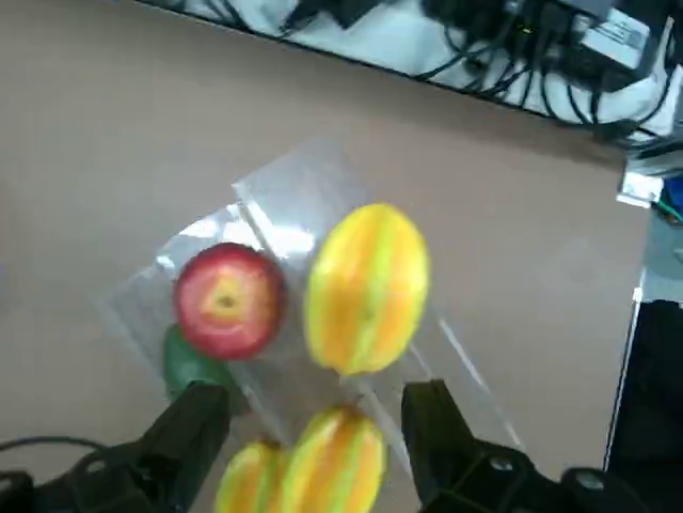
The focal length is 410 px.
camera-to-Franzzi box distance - No Franzzi box visible.
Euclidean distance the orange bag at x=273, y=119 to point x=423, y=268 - Not found.
the apple depth (from camera) - 0.262 meters.
point x=551, y=155 depth - 0.476 meters.
